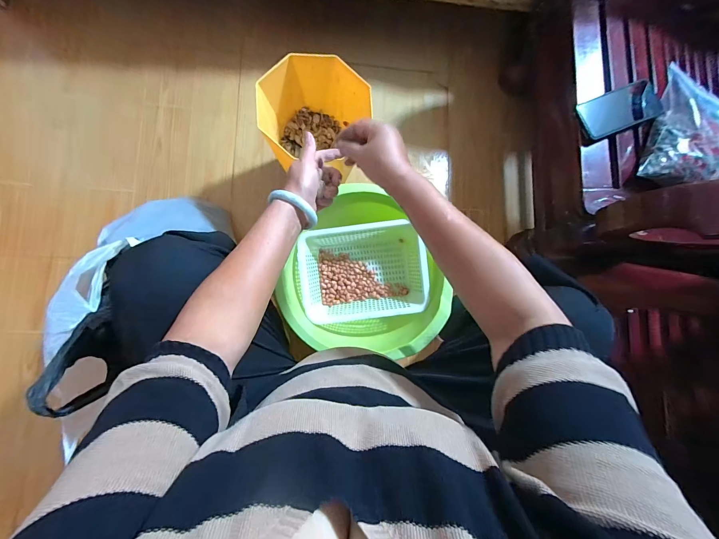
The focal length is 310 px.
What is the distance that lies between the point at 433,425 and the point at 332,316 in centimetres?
49.2

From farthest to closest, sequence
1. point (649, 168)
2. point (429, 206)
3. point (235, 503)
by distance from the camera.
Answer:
1. point (649, 168)
2. point (429, 206)
3. point (235, 503)

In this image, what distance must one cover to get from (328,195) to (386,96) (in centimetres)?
65.0

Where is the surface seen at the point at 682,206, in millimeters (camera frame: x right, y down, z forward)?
(437, -85, 416)

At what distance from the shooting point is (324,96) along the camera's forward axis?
67.9 centimetres

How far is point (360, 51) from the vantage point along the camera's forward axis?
0.959 meters

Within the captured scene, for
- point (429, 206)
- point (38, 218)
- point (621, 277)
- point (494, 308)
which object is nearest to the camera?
point (494, 308)

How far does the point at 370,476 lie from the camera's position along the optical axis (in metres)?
0.218

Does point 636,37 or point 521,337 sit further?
point 636,37

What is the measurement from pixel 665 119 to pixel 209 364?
34.55 inches

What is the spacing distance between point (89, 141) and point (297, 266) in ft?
2.017

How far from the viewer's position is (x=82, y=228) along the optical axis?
755 millimetres

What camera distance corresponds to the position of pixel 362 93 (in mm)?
651

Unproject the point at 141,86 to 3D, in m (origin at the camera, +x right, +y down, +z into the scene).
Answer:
(-0.573, -0.479, 0.805)

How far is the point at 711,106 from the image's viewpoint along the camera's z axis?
64.7cm

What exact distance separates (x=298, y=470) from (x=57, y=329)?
45.2cm

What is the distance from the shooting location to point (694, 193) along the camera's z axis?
40.2 centimetres

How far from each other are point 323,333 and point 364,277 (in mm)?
182

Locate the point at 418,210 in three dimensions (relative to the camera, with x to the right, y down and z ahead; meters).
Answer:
(0.070, -0.071, 0.368)

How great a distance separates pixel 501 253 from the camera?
1.046 feet

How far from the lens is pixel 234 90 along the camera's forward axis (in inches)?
32.57

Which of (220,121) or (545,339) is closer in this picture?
(545,339)

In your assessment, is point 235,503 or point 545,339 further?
point 545,339
